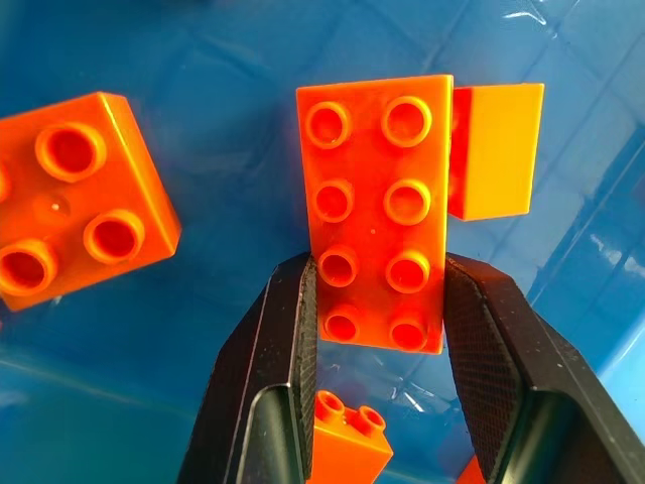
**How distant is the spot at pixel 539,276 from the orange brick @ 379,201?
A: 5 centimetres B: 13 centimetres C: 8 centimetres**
C

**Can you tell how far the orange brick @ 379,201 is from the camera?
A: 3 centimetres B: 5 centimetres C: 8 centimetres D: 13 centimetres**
C

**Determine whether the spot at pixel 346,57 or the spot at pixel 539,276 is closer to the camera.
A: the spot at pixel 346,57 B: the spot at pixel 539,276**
A

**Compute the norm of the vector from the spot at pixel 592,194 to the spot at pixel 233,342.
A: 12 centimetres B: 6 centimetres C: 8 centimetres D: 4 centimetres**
A

